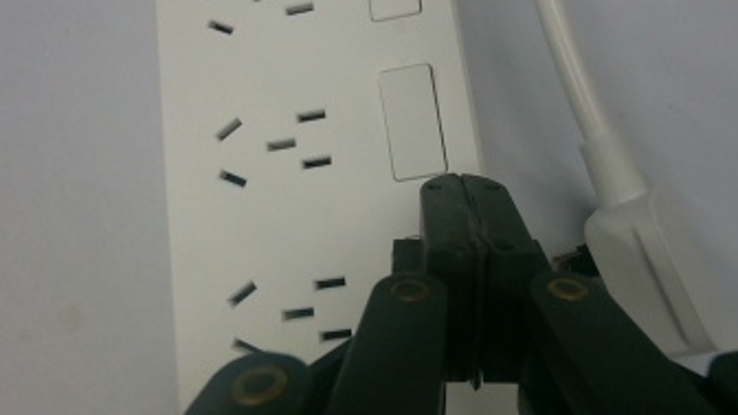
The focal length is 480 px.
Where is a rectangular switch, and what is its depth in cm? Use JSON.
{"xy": [414, 121], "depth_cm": 12.2}
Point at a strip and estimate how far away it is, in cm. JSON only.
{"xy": [282, 88], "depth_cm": 12.9}
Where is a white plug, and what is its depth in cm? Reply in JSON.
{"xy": [649, 253], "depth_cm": 9.8}
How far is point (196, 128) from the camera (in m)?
0.132
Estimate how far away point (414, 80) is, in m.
0.124
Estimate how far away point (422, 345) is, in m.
0.061
